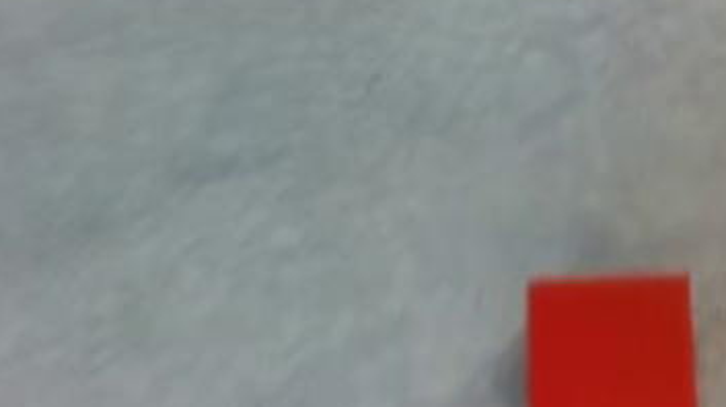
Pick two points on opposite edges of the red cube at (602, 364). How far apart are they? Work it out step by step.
Physical size ≈ 3.7 cm
Opposite edges: (530, 366), (694, 363)
Size in pixels = sqrt((694 - 530)^2 + (366 - 363)^2) = 164 px
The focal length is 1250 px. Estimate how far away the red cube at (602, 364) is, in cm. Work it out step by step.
Distance = focal length * physical size / size in pixels = 1250 * 3.7 / 164 = 28.2 cm
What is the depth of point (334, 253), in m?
0.34
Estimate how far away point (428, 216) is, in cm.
34.0
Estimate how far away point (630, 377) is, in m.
0.28
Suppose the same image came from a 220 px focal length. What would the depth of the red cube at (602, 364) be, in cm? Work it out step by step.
Distance = focal length * physical size / size in pixels = 220 * 3.7 / 164 = 5.0 cm
